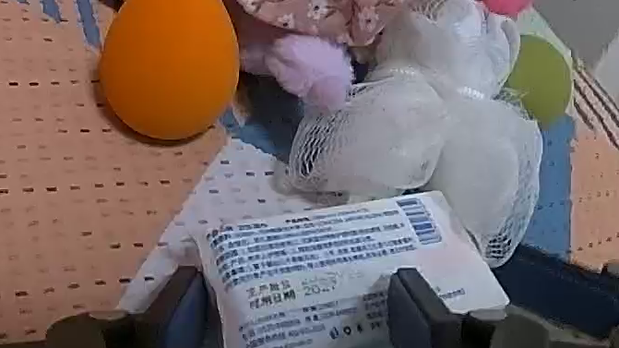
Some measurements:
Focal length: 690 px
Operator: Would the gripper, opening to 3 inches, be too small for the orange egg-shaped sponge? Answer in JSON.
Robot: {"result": false}
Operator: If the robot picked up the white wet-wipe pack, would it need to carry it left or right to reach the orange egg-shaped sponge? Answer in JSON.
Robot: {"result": "left"}
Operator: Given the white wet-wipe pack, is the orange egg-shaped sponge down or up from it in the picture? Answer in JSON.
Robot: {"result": "up"}
